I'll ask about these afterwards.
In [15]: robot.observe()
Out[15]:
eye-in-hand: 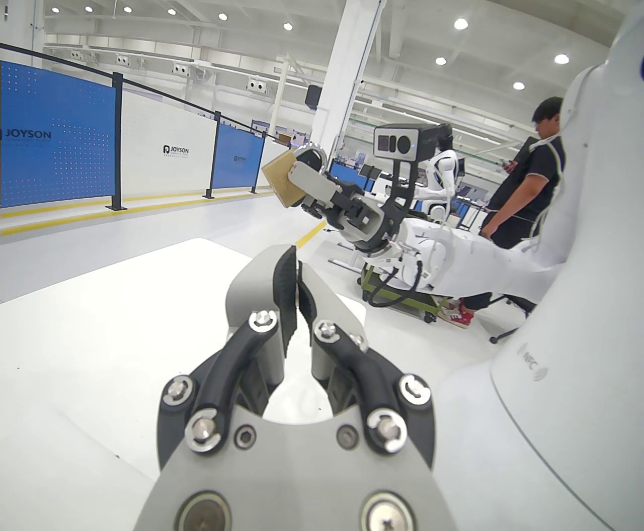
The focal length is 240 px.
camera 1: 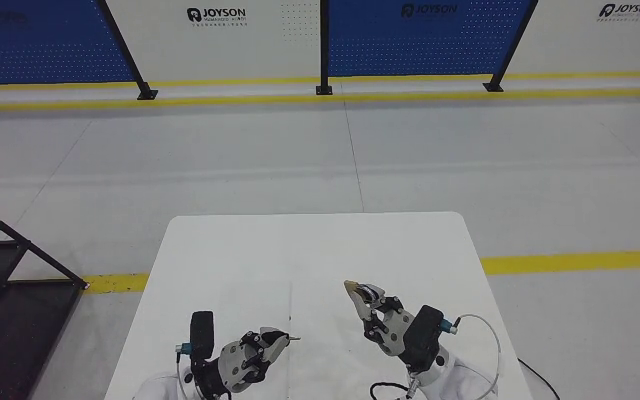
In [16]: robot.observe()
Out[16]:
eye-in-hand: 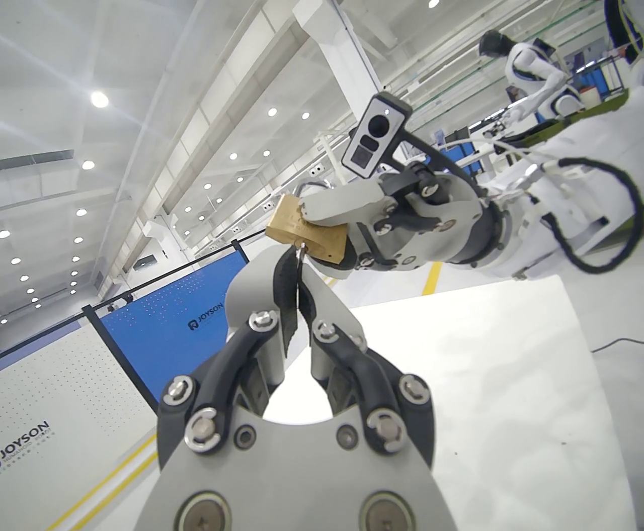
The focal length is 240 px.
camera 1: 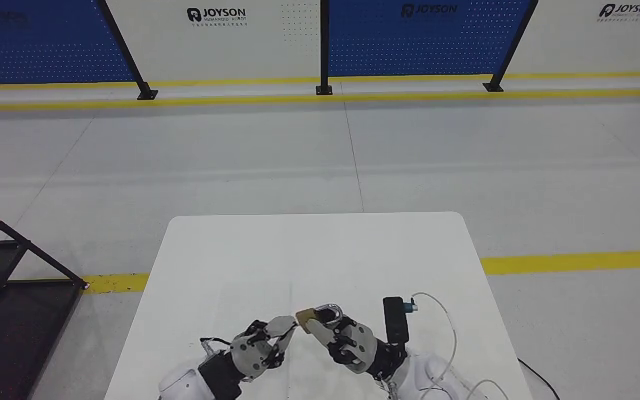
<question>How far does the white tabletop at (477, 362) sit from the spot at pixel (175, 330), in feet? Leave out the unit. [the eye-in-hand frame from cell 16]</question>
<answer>7.3</answer>
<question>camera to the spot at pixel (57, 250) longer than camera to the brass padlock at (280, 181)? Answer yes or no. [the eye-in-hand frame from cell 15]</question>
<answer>Yes.</answer>
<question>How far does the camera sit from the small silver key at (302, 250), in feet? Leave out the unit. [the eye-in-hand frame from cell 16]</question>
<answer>0.4</answer>
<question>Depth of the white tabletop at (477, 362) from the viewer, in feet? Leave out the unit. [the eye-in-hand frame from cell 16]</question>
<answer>1.3</answer>
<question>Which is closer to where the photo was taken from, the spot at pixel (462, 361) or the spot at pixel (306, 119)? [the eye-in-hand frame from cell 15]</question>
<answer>spot at pixel (462, 361)</answer>
